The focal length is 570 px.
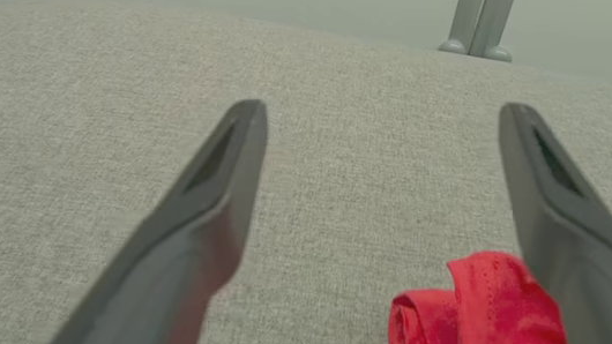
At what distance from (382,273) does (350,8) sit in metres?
0.56

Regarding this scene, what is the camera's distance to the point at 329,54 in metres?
0.41

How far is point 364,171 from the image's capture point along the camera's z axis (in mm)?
300

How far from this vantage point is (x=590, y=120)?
0.37 metres

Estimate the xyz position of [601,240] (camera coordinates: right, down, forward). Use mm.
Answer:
(38, 9, 71)

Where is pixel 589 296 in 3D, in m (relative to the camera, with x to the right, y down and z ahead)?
(0.035, 0.015, 0.068)

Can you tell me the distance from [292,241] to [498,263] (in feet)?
0.33

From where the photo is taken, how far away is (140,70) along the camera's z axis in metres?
0.36

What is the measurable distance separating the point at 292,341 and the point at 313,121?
0.467ft

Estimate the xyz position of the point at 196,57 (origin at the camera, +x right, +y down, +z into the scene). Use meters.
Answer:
(-0.072, -0.079, 0.385)

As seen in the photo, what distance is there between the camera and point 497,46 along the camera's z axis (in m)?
0.76

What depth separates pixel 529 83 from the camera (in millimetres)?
405

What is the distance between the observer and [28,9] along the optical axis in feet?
1.41

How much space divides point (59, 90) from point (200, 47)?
97 millimetres

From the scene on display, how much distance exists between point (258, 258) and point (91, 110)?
14.2 centimetres

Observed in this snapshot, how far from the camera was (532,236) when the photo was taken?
0.266 feet

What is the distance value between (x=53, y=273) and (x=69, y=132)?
0.310ft

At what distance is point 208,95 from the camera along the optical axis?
1.133 ft
